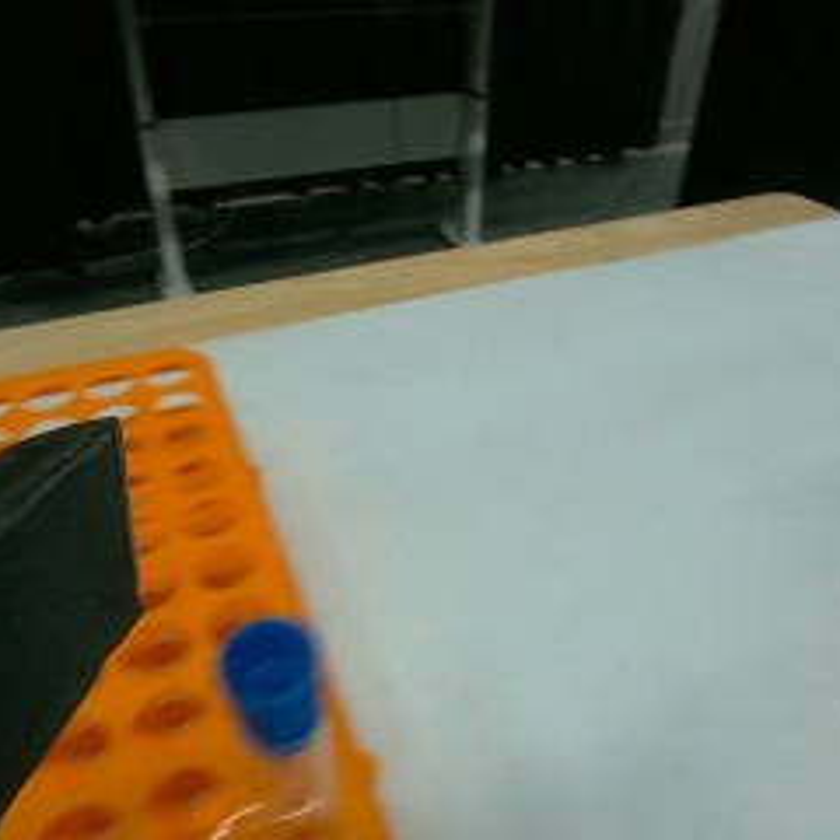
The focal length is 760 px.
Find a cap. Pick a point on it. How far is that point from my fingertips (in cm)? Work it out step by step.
Where the fingertips would meet: pixel (492, 472), depth ≈ 11.4 cm
Cap: pixel (271, 670), depth ≈ 12.0 cm
Forward = object depth - fingertip depth = 12.0 - 11.4 = 0.6 cm
Right of the fingertips ≈ -3.4 cm
Down from the fingertips ≈ 3.2 cm
Distance = √(forward² + right² + down²) = √(0.6² + (-3.4)² + 3.2²) = 4.7 cm
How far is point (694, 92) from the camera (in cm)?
258.8
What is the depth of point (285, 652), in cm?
12.2
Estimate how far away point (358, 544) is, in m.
0.300
